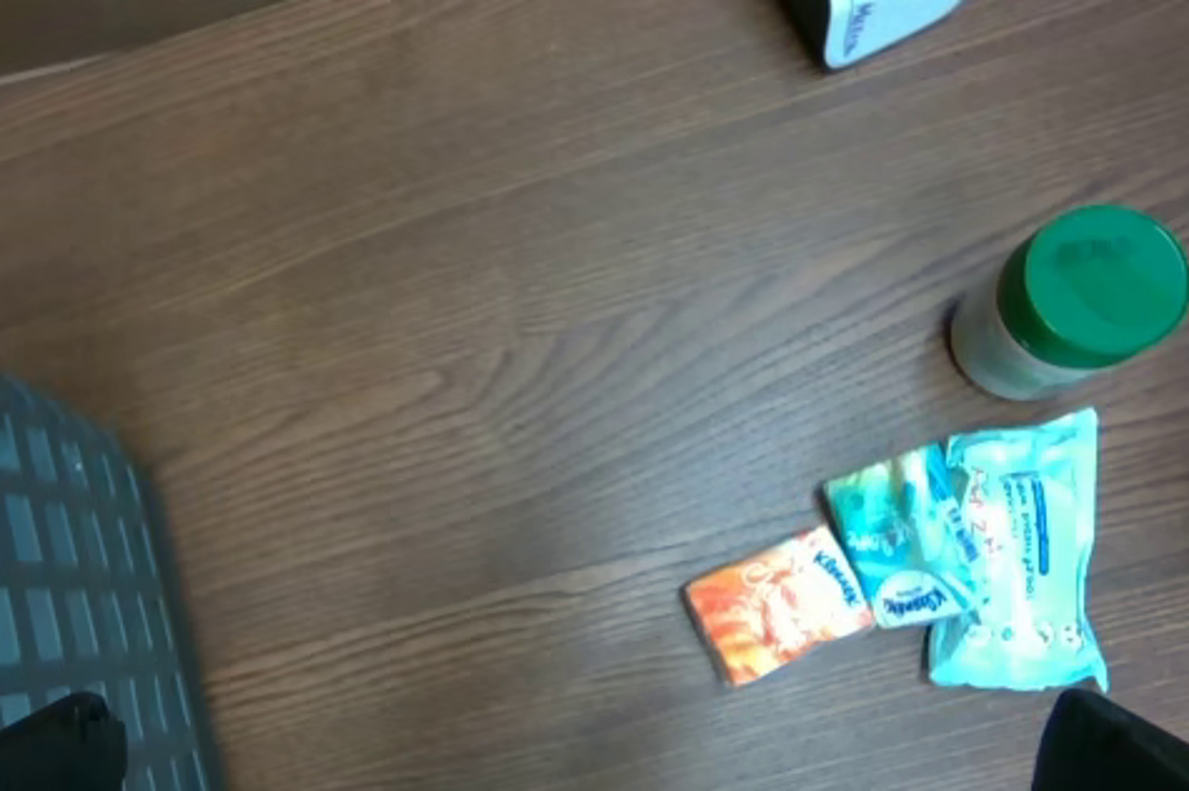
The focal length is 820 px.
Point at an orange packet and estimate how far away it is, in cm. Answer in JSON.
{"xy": [782, 602], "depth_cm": 37.4}
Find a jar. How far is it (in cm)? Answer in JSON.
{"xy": [1082, 304], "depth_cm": 33.1}
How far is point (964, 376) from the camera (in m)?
0.413
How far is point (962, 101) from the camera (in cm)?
43.8
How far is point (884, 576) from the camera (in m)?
0.370
